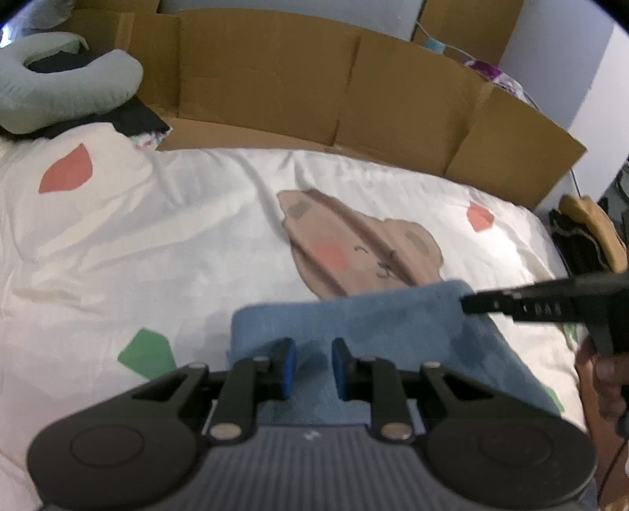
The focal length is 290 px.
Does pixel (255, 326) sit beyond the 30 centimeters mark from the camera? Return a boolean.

false

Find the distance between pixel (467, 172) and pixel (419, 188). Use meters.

Somewhere around 0.12 meters.

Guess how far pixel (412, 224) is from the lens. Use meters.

The depth is 0.33 meters.

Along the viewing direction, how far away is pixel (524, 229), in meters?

Roughly 0.39 meters from the viewpoint.

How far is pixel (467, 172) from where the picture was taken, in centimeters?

Roughly 42 centimeters.

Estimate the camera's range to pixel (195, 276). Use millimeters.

Pixel (195, 276) sits about 232 millimeters away.

